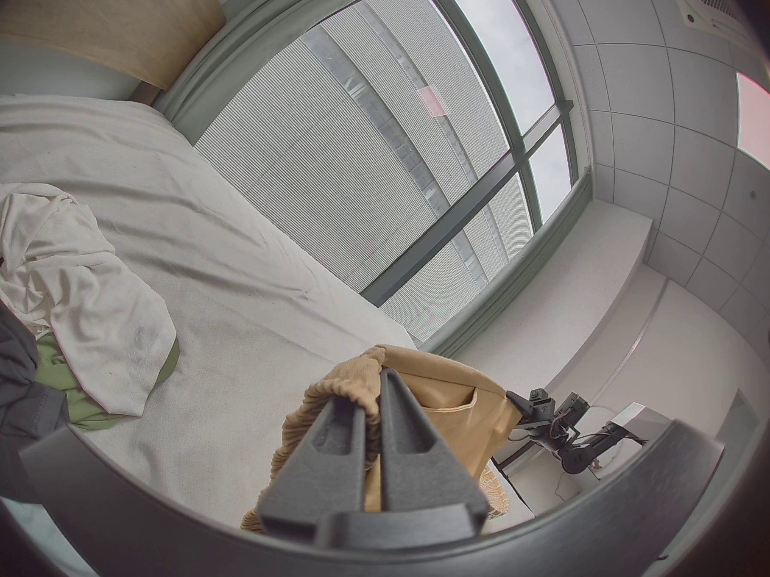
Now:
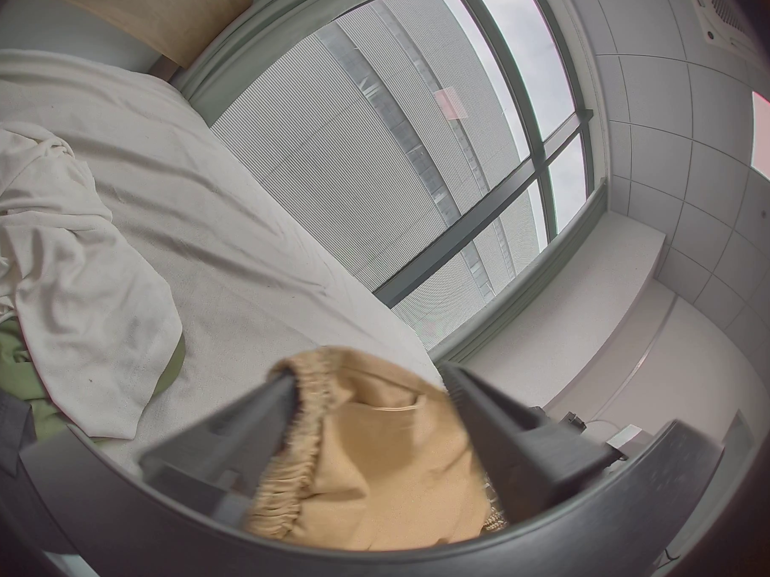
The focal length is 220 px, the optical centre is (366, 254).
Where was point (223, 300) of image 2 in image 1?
[209, 309]
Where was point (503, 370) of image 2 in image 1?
[498, 358]
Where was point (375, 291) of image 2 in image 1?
[366, 288]
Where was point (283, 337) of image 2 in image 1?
[263, 337]
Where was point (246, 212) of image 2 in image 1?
[232, 225]
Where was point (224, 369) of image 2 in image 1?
[210, 365]
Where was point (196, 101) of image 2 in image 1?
[178, 120]
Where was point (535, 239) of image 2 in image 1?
[528, 228]
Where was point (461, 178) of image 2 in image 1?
[450, 173]
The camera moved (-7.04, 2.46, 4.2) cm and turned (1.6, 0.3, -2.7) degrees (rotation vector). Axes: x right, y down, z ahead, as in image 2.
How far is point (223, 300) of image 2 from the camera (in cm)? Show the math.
In image 1: (209, 309)
Lens distortion: too large to triangulate
Estimated depth: about 26.6 cm
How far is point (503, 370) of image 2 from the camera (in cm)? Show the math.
In image 1: (498, 358)
Lens distortion: too large to triangulate
Estimated depth: about 160.9 cm
